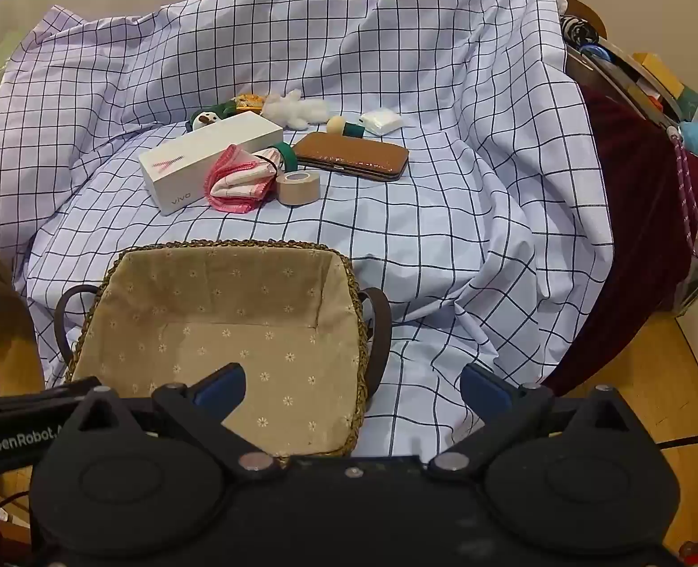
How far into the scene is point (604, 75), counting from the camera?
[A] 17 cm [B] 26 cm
B
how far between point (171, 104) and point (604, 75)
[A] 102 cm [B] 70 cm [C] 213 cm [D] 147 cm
B
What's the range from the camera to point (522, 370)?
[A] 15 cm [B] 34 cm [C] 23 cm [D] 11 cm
B
